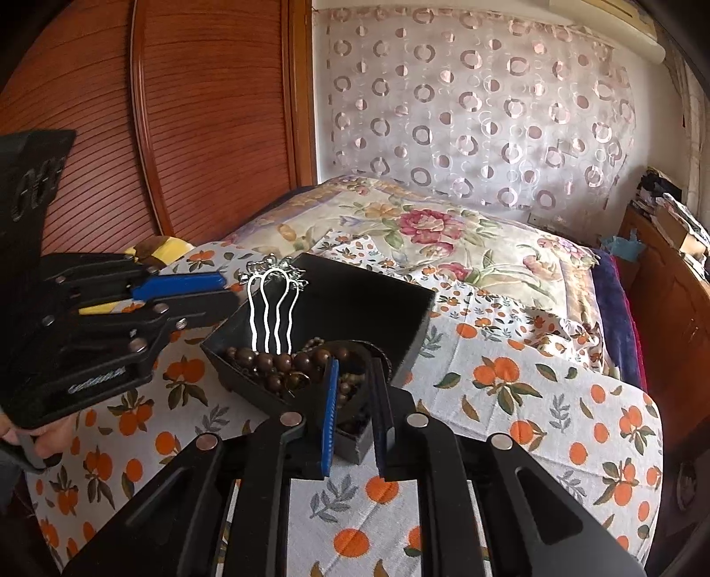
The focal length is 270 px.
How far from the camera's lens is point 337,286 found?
0.24m

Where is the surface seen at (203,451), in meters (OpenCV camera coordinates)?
(-0.043, 0.043, 0.061)

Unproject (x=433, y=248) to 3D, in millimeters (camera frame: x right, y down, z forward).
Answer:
(271, -174, 890)

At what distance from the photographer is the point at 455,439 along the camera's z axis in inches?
2.71

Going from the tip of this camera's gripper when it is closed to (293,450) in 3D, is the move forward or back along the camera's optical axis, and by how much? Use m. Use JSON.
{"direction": "back", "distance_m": 0.060}

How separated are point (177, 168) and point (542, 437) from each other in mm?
1053

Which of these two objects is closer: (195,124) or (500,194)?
(195,124)

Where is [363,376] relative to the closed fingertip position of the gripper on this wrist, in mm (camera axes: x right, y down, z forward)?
(6, 15, 51)

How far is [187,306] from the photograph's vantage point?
0.12m

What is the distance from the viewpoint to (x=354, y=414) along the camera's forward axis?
15.5 centimetres

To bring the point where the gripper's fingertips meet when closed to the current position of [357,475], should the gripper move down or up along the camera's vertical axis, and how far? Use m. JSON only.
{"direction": "down", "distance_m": 0.079}

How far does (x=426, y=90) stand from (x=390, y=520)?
2.08 m

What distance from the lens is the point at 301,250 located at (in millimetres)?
855

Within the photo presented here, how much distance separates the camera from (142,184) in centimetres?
62.0

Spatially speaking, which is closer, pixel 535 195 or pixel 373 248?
pixel 373 248

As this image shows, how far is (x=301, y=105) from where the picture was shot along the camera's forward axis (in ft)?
5.57

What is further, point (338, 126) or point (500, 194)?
point (338, 126)

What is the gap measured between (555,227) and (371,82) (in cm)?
169.0

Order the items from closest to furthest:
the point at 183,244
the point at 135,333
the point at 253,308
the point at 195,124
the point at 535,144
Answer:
the point at 135,333 < the point at 253,308 < the point at 183,244 < the point at 195,124 < the point at 535,144

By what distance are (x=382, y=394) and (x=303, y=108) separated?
7.427ft

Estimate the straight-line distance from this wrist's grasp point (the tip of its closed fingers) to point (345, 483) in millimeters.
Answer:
86

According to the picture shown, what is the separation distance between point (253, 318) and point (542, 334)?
2.079 feet

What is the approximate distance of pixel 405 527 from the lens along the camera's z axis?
123mm

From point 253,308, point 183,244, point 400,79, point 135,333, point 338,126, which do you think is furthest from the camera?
point 338,126

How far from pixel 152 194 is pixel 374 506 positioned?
93.9 cm

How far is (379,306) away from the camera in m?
0.23

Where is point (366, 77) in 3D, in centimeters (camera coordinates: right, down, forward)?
(9.5, -163.4, 151.5)
